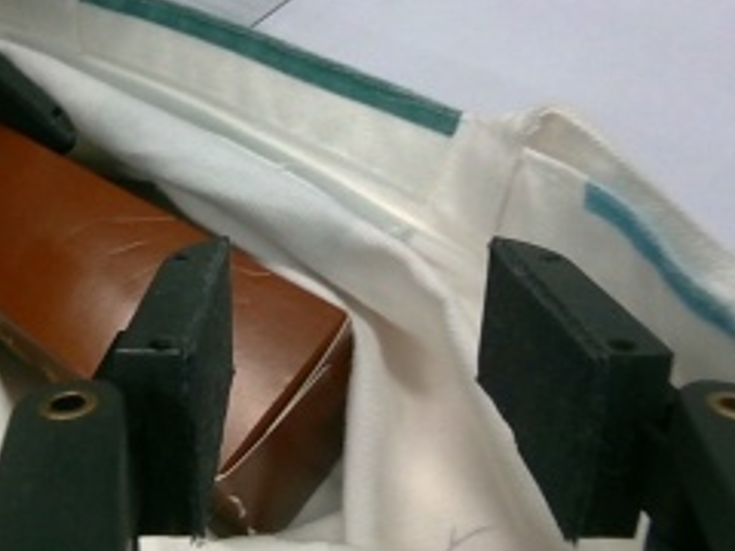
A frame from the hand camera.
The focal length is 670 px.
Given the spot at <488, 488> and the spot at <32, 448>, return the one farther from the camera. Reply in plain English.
The spot at <488, 488> is the farther one.
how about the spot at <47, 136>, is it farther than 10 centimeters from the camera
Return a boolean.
True
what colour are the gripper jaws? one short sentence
The gripper jaws are black.
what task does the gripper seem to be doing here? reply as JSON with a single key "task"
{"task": "reaching into a fabric bag, possibly to pick up or place an item"}
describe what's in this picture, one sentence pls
An open black two-jaw gripper is over a whitish fabric bag with green-blue strips, with a shiny brown box-like object lying in it at the left.
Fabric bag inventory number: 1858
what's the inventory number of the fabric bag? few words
Inventory number 1858
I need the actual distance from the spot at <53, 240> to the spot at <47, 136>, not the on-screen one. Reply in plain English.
Around 5.0 centimeters, point to point.
